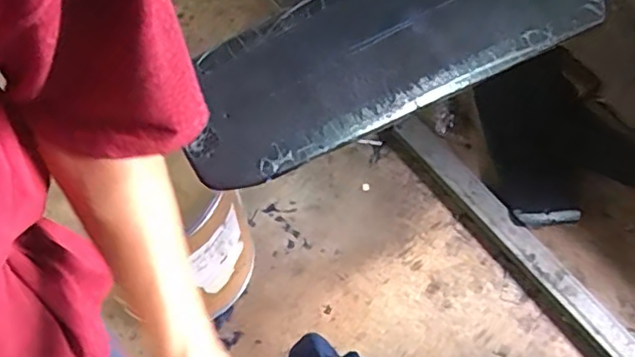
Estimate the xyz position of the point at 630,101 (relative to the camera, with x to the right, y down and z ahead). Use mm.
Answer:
(773, -190, 1494)

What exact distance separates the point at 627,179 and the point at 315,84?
1.23 meters

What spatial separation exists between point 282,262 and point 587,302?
2.320ft

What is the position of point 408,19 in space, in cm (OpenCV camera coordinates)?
(9.5, -16.7, 63.4)

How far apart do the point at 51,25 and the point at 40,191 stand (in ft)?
0.52

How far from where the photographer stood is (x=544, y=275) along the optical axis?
1384 mm

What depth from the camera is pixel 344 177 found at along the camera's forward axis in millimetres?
1524

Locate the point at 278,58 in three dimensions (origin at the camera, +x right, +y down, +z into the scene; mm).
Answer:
(-40, -121, 609)

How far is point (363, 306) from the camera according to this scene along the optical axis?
138.8 centimetres

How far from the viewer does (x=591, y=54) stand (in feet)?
4.80

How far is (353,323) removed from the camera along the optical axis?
137.6cm

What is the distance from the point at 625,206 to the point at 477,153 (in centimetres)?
39.7

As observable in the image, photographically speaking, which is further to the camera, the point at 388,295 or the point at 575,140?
the point at 575,140

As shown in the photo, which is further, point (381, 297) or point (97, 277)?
point (381, 297)

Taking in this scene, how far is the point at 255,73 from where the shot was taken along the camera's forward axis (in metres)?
0.61

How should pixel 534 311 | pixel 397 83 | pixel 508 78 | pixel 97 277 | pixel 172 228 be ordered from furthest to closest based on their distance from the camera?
pixel 508 78 → pixel 534 311 → pixel 397 83 → pixel 97 277 → pixel 172 228

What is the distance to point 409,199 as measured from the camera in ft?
4.88

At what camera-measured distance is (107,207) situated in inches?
15.99

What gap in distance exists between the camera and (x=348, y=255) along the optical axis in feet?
4.75

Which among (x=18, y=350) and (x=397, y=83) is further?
(x=397, y=83)

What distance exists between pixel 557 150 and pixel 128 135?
4.578ft

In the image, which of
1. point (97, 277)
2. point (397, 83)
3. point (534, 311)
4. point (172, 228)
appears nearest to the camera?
point (172, 228)
